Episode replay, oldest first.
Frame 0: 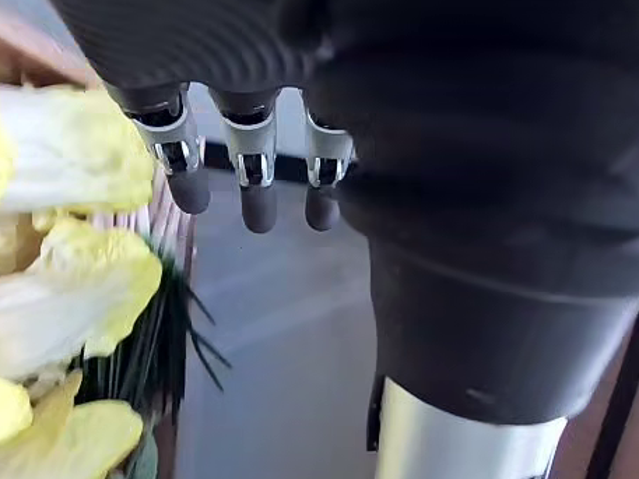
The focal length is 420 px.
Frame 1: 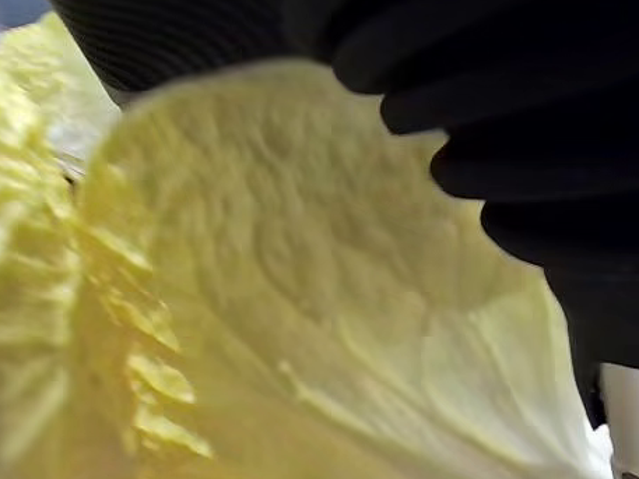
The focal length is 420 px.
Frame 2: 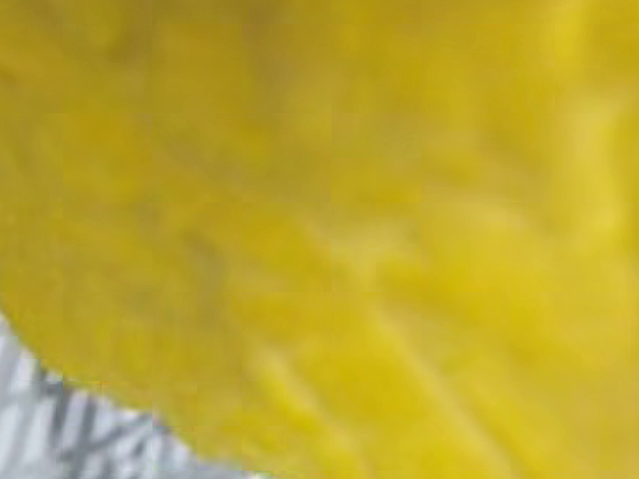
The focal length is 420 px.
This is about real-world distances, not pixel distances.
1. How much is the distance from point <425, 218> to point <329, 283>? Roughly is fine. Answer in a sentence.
Point <329, 283> lies at a distance from point <425, 218> of about 1 centimeter.
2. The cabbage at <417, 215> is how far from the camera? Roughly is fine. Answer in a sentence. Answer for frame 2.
The cabbage at <417, 215> has a depth from the camera of 4 centimeters.
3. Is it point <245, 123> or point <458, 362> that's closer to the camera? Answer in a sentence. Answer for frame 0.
Between point <245, 123> and point <458, 362>, the one more in the foreground is point <458, 362>.
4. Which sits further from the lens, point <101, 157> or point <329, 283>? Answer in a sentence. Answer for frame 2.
For point <329, 283> versus point <101, 157>, the deeper object is point <101, 157>.
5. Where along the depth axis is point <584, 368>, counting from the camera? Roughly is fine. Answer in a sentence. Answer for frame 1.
The camera depth at point <584, 368> is 6 centimeters.
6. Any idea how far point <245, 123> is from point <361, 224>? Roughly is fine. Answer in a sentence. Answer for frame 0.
The 3D distance between point <245, 123> and point <361, 224> comes to 10 centimeters.
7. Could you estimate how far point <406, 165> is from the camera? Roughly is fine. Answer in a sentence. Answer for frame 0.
Seen from the camera, point <406, 165> lies at a depth of 6 centimeters.
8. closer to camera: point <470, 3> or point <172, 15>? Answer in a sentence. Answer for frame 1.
Looking at point <470, 3> and point <172, 15>, what sits nearer the lens is point <470, 3>.
